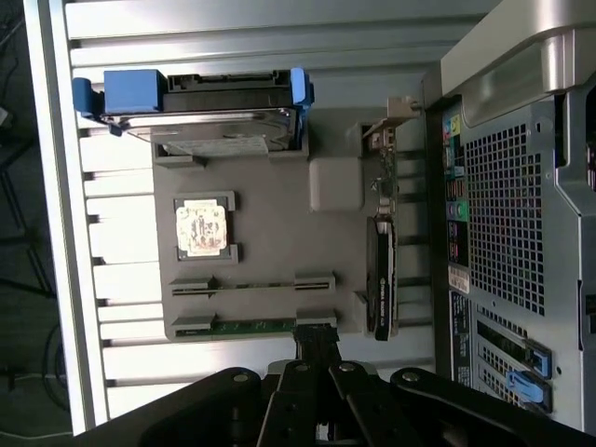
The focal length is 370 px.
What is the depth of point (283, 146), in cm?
28.0
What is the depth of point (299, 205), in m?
0.333
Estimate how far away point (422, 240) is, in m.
0.345
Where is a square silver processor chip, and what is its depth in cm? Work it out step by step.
Pixel: (201, 223)
Edge pixels: (202, 199), (202, 256)
Apparent size = 256 - 199 = 57 px
Actual size ~ 5.0 cm
Distance from the camera = focal length * actual size / apparent size = 370 * 5.0 / 57 = 32.5 cm
